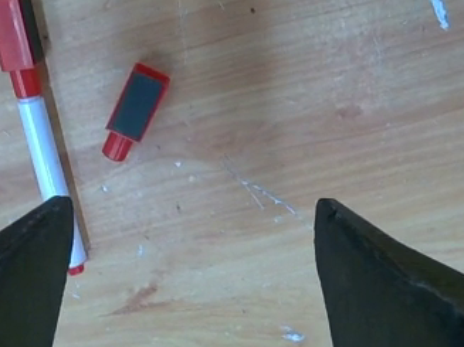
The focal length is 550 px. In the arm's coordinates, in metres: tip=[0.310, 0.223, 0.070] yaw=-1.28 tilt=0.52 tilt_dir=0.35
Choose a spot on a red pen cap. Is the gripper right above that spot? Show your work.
Red pen cap: at (10, 13)
Going straight down, the gripper lands at: (184, 141)
Offset right in the image ≈ -0.054 m
Offset up in the image ≈ 0.047 m
Image right, in the arm's axes = (cos(yaw), sin(yaw)) = (cos(-1.28), sin(-1.28)) = (0.287, -0.958)
Image up, in the arm's axes = (-sin(yaw), cos(yaw)) = (0.958, 0.287)
Move = offset right × image right + offset up × image up = -0.054 × (0.287, -0.958) + 0.047 × (0.958, 0.287) = (0.030, 0.065) m
New position = tip + move = (0.310, 0.223) + (0.030, 0.065) = (0.340, 0.288) m
Distance to move = √(0.030² + 0.065²) = 0.072 m
Lined up (within 0.02 m)? 0.072 ≥ 0.02, so no
